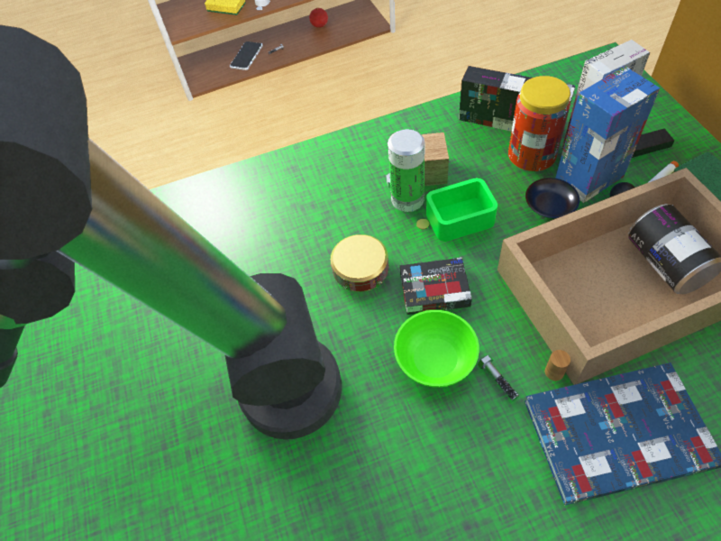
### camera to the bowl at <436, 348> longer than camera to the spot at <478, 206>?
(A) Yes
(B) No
B

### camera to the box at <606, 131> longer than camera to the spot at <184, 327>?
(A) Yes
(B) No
A

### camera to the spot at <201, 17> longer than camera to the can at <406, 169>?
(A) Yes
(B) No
A

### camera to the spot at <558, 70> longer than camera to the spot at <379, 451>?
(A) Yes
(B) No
A

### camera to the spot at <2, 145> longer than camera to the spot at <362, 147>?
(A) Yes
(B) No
B

